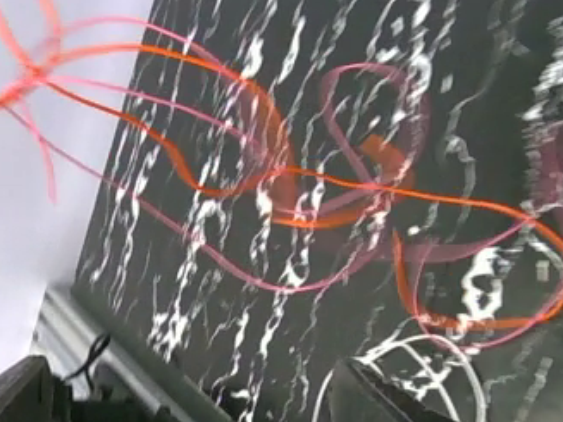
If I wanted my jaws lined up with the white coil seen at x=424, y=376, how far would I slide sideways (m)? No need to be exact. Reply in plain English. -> The lateral move that lines the hand up with the white coil seen at x=424, y=376 is 0.14 meters to the right.
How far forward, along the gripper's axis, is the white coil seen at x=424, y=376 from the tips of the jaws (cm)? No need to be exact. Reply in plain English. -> Projected onto the approach axis, the distance from the fingertips to the white coil seen at x=424, y=376 comes to 14 centimeters.
